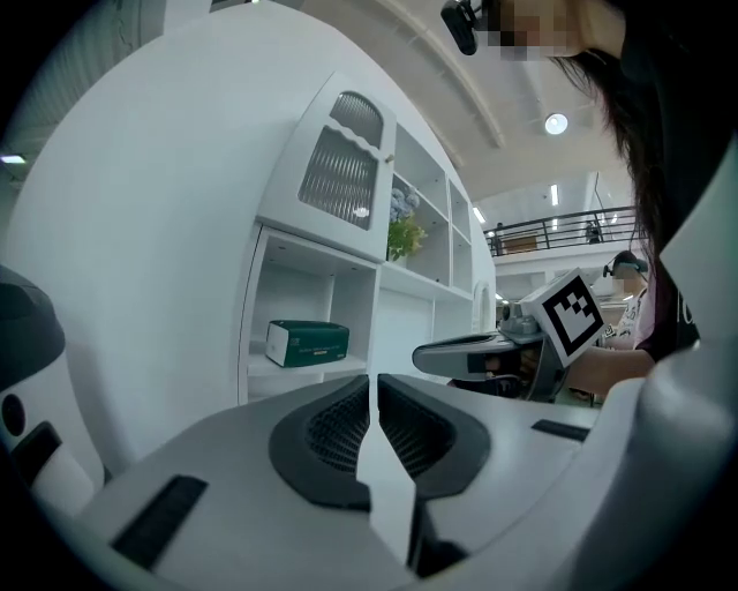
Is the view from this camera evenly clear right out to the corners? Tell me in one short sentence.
No, the fisheye view goes dark and black at the corners.
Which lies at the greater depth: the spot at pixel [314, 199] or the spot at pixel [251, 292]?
the spot at pixel [314, 199]
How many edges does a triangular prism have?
Nine edges
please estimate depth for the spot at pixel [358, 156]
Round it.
~0.40 m
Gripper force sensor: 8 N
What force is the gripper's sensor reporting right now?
8 N
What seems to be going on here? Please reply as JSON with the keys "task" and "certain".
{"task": "a person seems to be using hand-held grippers in front of a white shelving cabinet, perhaps to handle items on it", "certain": false}
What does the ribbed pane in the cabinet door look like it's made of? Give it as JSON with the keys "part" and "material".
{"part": "ribbed door pane", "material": "glass or clear plastic"}
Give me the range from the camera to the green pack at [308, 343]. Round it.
~0.31 m
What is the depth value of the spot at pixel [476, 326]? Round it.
~1.42 m
